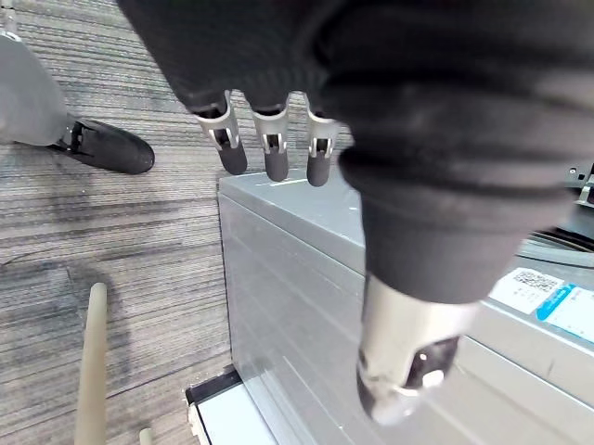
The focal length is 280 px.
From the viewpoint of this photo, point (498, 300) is 151mm away.
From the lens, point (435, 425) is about 188mm away.
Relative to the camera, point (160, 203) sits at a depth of 531mm.
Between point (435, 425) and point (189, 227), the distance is 522mm.
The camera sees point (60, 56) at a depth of 408mm.
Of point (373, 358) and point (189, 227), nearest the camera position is point (373, 358).
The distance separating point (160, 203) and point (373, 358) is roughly 551mm.
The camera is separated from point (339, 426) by 301mm.
